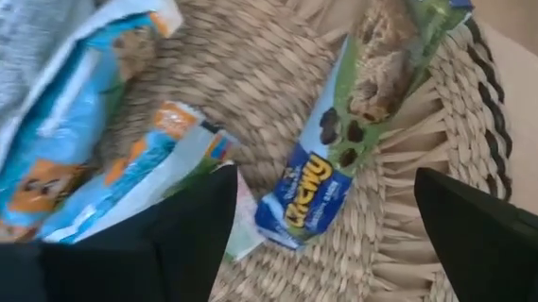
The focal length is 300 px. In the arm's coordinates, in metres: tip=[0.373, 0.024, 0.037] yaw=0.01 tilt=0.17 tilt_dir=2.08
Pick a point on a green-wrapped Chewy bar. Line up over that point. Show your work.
Green-wrapped Chewy bar: at (363, 117)
Where the gripper would land: (330, 165)
Error right in the image ≈ 0.013 m
Error up in the image ≈ 0.021 m
Image right, in the arm's axes = (cos(yaw), sin(yaw)) = (cos(0.01), sin(0.01)) = (1.000, 0.010)
Image up, in the arm's axes = (-sin(yaw), cos(yaw)) = (-0.010, 1.000)
Move = error right * image right + error up * image up = 0.013 * (1.000, 0.010) + 0.021 * (-0.010, 1.000) = (0.013, 0.021) m
New position = tip + move = (0.373, 0.024) + (0.013, 0.021) = (0.386, 0.045) m
Distance to move = sqrt(0.013^2 + 0.021^2) = 0.025 m
Lined up before the move (within 0.02 m)? 0.025 >= 0.02, so no
